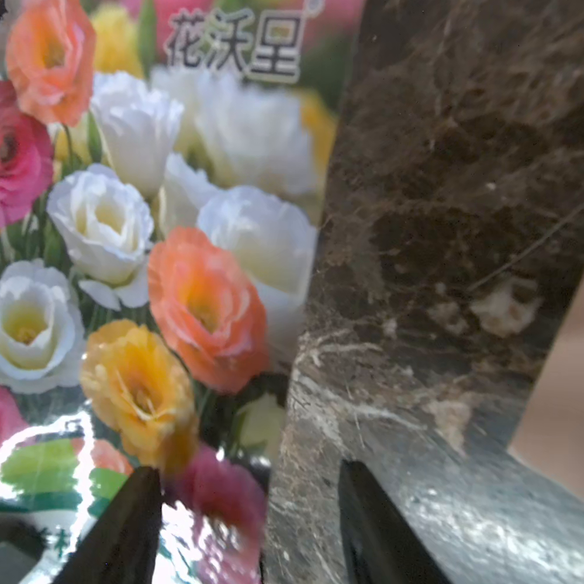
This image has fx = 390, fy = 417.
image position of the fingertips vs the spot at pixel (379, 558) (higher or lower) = higher
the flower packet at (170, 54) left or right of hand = left
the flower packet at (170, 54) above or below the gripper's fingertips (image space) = above
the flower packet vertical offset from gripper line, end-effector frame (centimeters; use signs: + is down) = -8.7
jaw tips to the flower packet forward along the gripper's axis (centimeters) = 2.4
